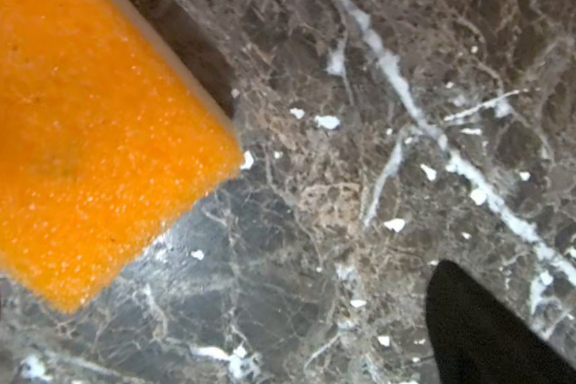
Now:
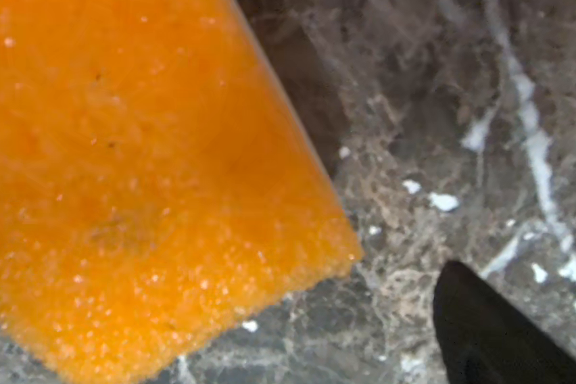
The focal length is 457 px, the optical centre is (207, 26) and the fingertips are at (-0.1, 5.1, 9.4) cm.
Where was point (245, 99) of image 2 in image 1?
[122, 50]
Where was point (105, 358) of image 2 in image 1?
[66, 273]
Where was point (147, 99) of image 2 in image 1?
[53, 61]
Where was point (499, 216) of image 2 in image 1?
[377, 127]
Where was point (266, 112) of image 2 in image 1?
[140, 57]
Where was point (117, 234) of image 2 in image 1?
[54, 167]
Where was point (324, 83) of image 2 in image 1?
[204, 41]
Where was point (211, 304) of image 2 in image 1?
[139, 216]
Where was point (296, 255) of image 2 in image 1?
[194, 165]
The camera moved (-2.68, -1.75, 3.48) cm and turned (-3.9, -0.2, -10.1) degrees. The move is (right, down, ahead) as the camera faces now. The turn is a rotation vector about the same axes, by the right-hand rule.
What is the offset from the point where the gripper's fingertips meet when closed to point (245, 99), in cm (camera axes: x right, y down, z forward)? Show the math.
Same point in image 1: (122, 50)
Lens distortion: small
Without the rotation = (122, 50) rotated by (3.9, 0.2, 10.1) degrees = (123, 4)
Shift in x = 123 - 245 = -122 px
Pixels from centre = 123 - 207 = -84 px
Depth = (focal length * move right - pixels from centre * move ahead) / shift = (457 * (-2.68) - (-84) * 3.48) / (-122) = (-1224.76 - (-292.32)) / (-122) = -932.44 / (-122) = 7.6 cm
Right of the camera = (x - centre x) * depth / focal length = (245 - 207) * 7.6 / 457 = 0.6 cm
Down from the camera = (y - centre y) * depth / focal length = (99 - 26) * 7.6 / 457 = 1.2 cm
Offset = (right, down, depth) - fingertips = (0.6, 1.2, 7.6) - (-0.1, 5.1, 9.4) = (0.7, -3.9, -1.8) cm
Between the fingers? no
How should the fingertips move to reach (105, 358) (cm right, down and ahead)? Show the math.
Same point in image 1: (66, 273)
Lens distortion: small
Without the rotation = (66, 273) rotated by (3.9, 0.2, 10.1) degrees = (35, 207)
Shift in y = 207 - 358 = -151 px
Pixels from centre = 207 - 26 = 181 px
Depth = (focal length * move down - pixels from centre * move ahead) / shift = (457 * (-1.75) - 181 * 3.48) / (-151) = (-799.75 - 629.88) / (-151) = -1429.63 / (-151) = 9.5 cm
Right of the camera: about -2.1 cm
Down from the camera: about 6.5 cm
Offset = (right, down, depth) - fingertips = (-2.1, 6.5, 9.5) - (-0.1, 5.1, 9.4) = (-2.0, 1.4, 0.1) cm
Between the fingers? maybe
